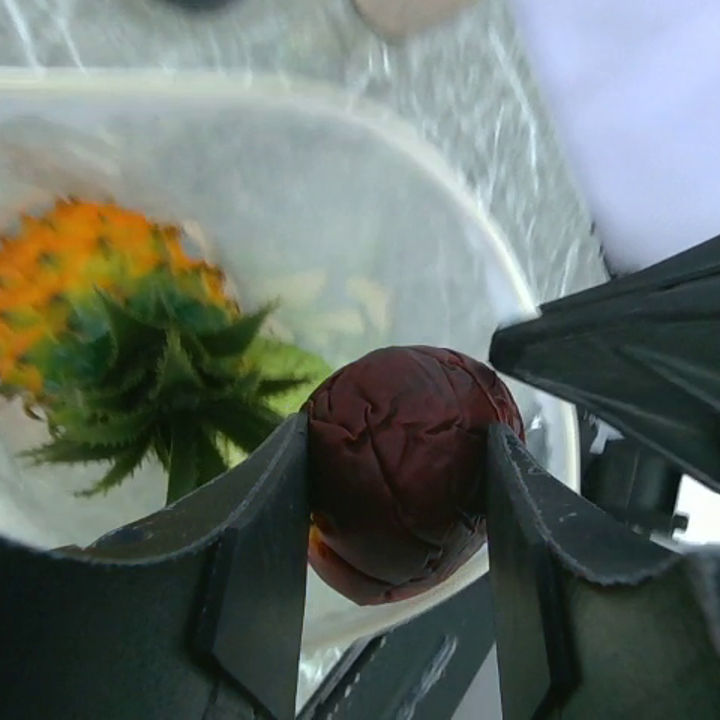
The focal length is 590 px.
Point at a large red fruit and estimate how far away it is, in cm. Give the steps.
Position in the image: (401, 419)
Endpoints: (413, 347), (418, 592)
Apparent size = √((418 − 413)² + (592 − 347)²) = 245 px
Actual size ≈ 5.8 cm
Distance = focal length × actual size / apparent size = 590 × 5.8 / 245 = 14.0 cm
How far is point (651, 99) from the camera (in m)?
0.57
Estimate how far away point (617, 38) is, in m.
0.55
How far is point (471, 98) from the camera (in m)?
0.51
